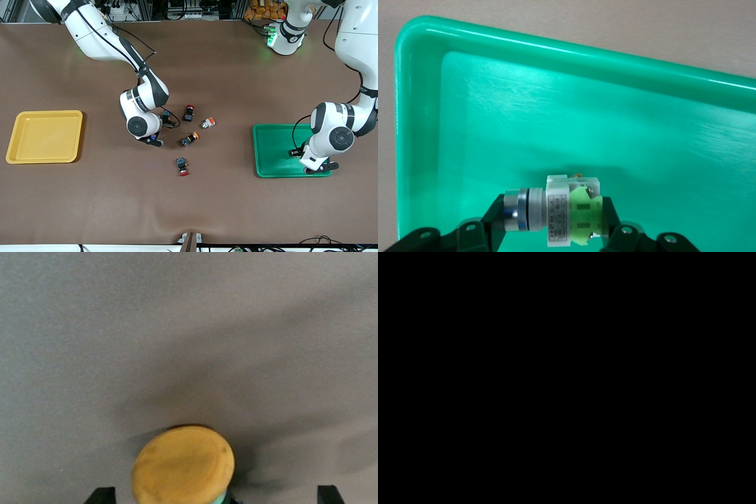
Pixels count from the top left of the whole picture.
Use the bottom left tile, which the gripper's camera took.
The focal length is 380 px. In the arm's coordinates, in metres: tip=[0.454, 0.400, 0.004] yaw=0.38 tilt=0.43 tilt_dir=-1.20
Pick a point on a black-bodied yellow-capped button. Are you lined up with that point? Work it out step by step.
Black-bodied yellow-capped button: at (185, 474)
Spot straight below the gripper: (216, 495)
Error right in the picture ≈ -0.009 m
Error up in the picture ≈ 0.032 m
Picture right, in the arm's axes = (cos(yaw), sin(yaw)) = (cos(0.38), sin(0.38)) = (0.929, 0.371)
Picture up, in the arm's axes = (-sin(yaw), cos(yaw)) = (-0.371, 0.929)
Move = error right * picture right + error up * picture up = -0.009 * (0.929, 0.371) + 0.032 * (-0.371, 0.929) = (-0.020, 0.026) m
Target = tip + move = (0.454, 0.400) + (-0.020, 0.026) = (0.434, 0.426) m
Length of the move = sqrt((-0.020)^2 + 0.026^2) = 0.033 m
Lined up (within 0.02 m)? 0.033 >= 0.02, so no
